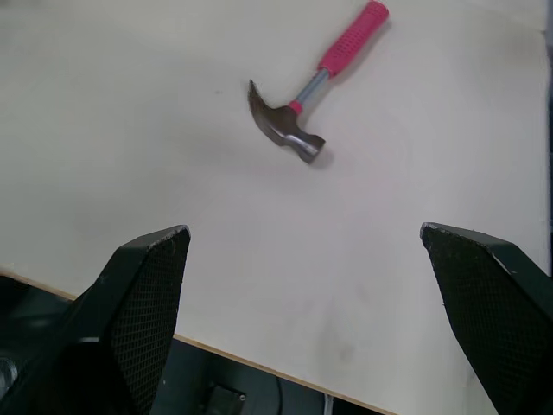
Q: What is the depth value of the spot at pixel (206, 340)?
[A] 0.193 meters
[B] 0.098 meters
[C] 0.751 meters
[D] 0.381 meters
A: A
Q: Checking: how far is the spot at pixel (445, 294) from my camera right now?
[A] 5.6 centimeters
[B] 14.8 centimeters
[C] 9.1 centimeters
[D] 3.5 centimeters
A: C
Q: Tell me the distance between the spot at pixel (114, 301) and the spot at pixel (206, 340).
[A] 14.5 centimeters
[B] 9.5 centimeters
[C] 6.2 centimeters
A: A
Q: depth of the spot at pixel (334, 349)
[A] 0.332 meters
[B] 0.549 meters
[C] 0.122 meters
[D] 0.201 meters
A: D
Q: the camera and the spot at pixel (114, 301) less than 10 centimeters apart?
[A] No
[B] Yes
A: B
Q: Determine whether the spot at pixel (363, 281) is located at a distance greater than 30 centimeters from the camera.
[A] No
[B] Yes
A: A
